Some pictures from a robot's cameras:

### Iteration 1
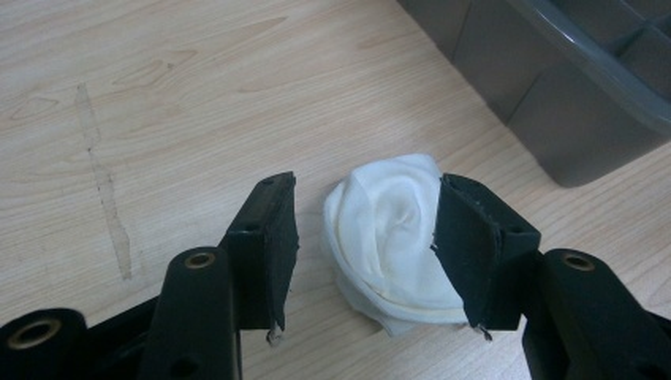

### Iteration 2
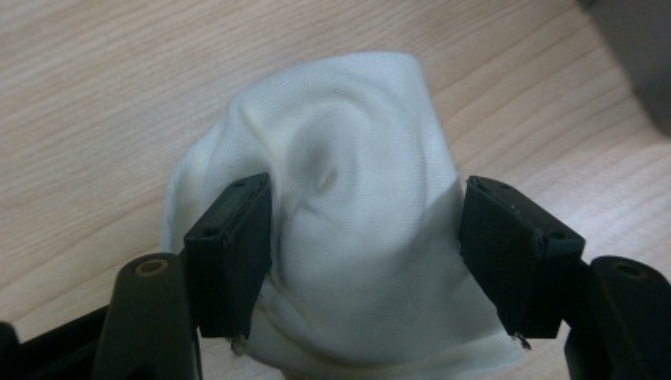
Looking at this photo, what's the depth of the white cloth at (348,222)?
3.6in.
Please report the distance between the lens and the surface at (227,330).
2.7in.
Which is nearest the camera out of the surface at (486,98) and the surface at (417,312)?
The surface at (417,312).
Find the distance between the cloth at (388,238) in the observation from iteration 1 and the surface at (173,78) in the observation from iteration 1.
7.6in.
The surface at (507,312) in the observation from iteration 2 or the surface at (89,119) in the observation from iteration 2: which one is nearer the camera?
The surface at (507,312) in the observation from iteration 2.
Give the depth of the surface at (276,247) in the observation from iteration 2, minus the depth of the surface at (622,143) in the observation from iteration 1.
-2.2in.
